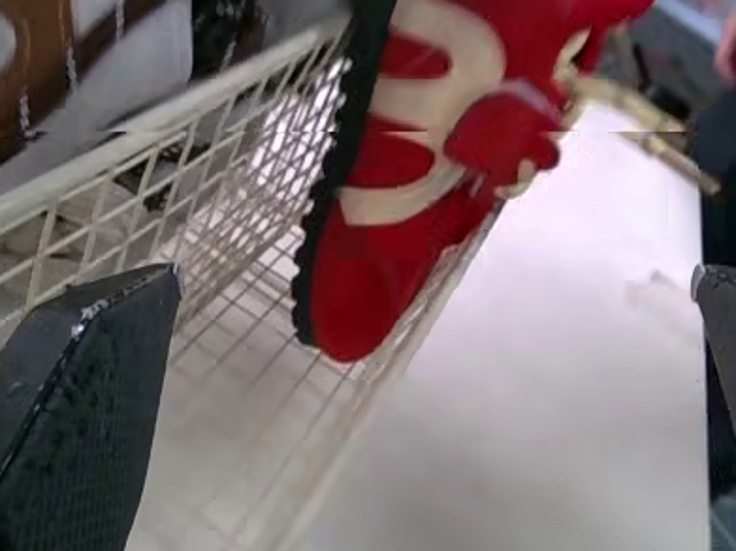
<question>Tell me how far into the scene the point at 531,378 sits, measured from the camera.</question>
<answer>Approximately 36.4 cm.</answer>
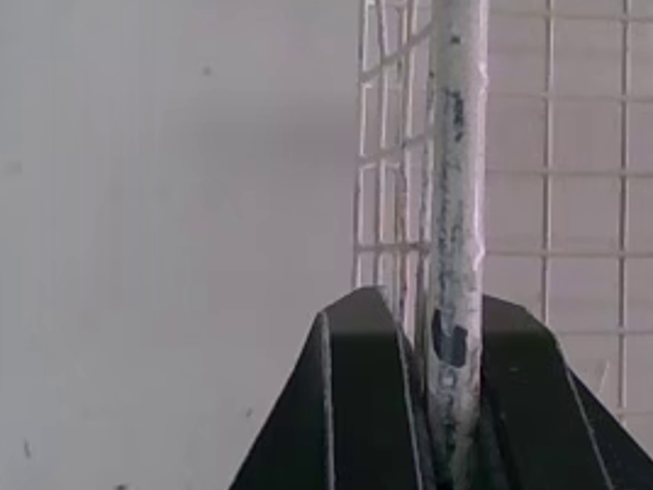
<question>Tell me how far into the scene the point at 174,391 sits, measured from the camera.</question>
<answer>Approximately 17.5 cm.</answer>
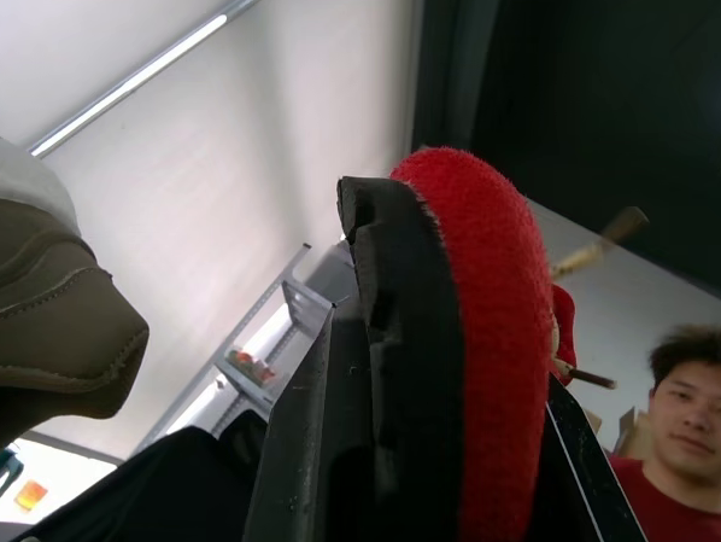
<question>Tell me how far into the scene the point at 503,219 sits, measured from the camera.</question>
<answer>Approximately 6.3 cm.</answer>
